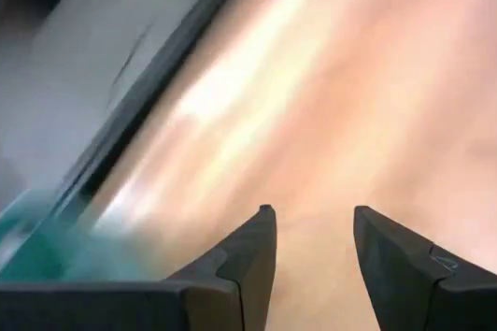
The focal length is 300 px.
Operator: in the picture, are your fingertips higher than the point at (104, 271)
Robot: Yes.
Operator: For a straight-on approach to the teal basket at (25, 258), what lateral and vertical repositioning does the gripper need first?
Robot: Left by 0.225 meters; down by 0.099 meters.
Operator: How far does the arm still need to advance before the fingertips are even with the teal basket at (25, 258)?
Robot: About 0.106 meters.
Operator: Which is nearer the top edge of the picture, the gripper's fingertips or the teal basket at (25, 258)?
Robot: The gripper's fingertips.
